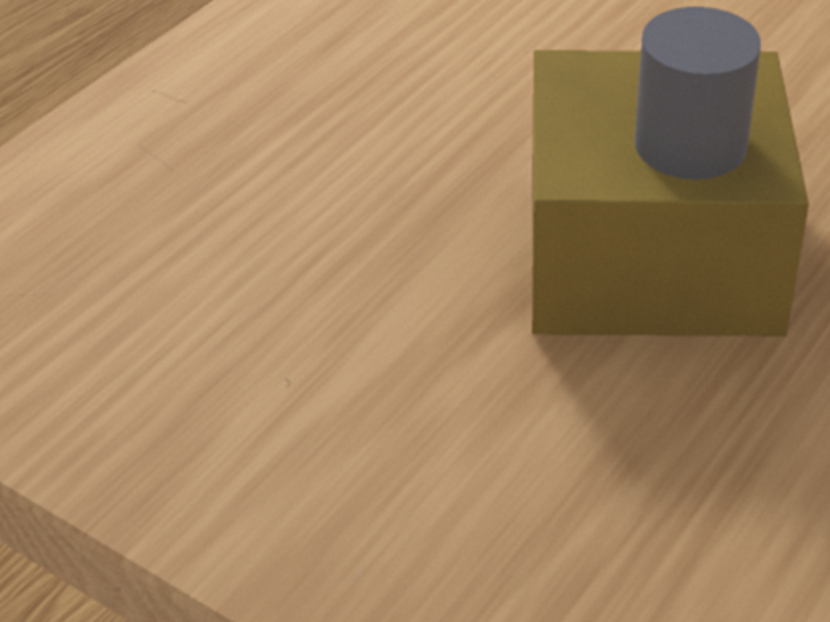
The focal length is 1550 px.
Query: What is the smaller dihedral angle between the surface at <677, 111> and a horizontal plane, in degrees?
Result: 90
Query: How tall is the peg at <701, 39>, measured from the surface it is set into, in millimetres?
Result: 35
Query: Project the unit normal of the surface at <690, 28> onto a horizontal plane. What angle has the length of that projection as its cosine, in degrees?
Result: 90
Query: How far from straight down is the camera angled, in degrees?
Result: 46
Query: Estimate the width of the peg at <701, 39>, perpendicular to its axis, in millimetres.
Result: 32
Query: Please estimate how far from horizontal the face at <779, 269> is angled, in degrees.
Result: 90
